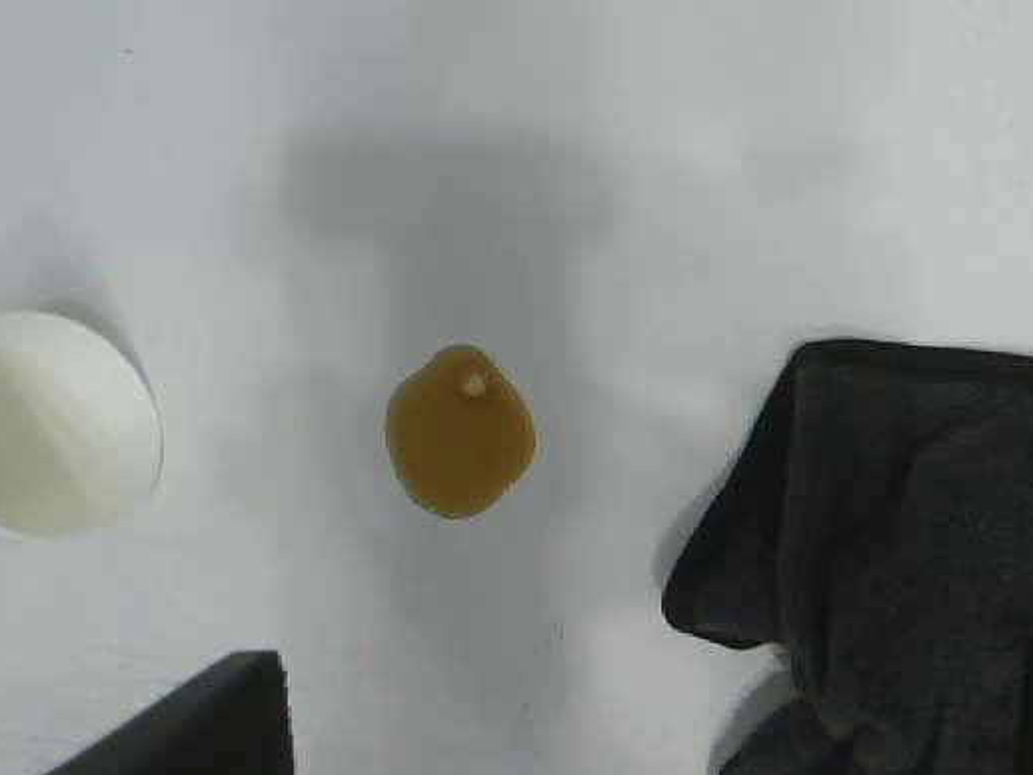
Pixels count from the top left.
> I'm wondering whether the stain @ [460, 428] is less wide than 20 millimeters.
nope
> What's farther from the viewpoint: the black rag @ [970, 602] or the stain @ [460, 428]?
the stain
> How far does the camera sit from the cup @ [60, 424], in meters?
0.320 meters
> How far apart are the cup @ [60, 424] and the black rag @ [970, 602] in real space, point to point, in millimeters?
272 millimeters
